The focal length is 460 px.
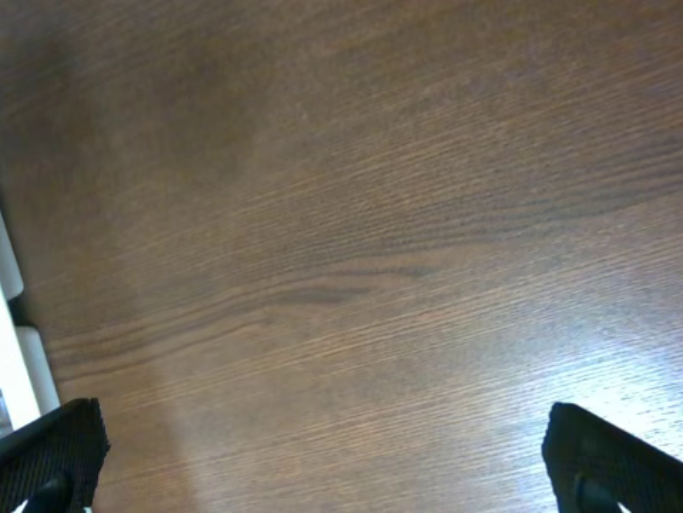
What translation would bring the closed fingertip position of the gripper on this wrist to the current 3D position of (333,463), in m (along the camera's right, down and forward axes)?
(0.000, 0.092, 0.186)

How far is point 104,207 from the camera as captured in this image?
281mm

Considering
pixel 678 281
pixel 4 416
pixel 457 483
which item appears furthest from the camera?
pixel 4 416

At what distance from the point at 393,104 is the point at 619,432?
0.21m

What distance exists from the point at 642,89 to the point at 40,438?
0.29 meters

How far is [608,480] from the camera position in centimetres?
7.7

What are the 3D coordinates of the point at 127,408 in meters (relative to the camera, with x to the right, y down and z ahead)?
(-0.139, 0.098, 0.291)

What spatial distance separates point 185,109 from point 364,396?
7.95 inches

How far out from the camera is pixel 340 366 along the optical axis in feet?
0.90

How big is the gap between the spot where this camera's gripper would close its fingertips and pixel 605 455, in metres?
0.05

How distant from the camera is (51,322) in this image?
0.956 ft

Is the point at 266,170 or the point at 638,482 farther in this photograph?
the point at 266,170

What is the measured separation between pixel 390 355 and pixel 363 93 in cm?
15.1

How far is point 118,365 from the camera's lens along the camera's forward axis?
0.950ft

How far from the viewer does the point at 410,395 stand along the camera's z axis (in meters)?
0.27

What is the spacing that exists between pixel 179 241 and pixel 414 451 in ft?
0.62

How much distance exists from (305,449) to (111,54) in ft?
0.88

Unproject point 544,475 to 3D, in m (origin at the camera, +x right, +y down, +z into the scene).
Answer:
(0.116, 0.126, 0.270)

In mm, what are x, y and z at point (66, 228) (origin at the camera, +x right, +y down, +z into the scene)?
(-176, -18, 285)

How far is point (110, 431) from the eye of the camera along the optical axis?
29.4cm

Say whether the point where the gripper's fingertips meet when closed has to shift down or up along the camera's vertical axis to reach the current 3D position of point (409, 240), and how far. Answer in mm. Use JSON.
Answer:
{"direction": "up", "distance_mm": 44}

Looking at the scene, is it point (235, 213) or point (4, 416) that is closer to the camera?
point (235, 213)

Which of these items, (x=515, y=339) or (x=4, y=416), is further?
(x=4, y=416)

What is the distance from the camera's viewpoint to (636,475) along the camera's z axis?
0.07m

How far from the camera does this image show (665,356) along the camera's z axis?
0.26 metres

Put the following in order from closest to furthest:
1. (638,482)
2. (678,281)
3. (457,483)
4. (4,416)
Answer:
(638,482), (678,281), (457,483), (4,416)

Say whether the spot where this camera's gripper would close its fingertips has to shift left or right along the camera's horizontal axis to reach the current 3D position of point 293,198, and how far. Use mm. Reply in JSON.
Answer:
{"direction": "left", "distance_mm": 24}
